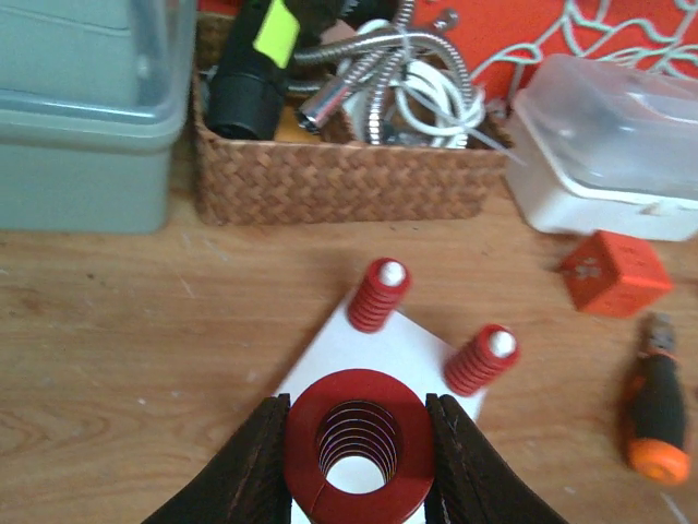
- Which of these is closer to the viewer: point (x=5, y=206) or point (x=597, y=116)?
A. point (x=5, y=206)
B. point (x=597, y=116)
- A.
- From point (x=343, y=394), how far is point (x=597, y=116)?
A. 72.6 cm
B. 131.0 cm
C. 40.2 cm
- C.
- What's the depth to point (x=462, y=263)?
A. 27.7 cm
B. 57.0 cm
C. 19.3 cm
D. 39.7 cm
- D.
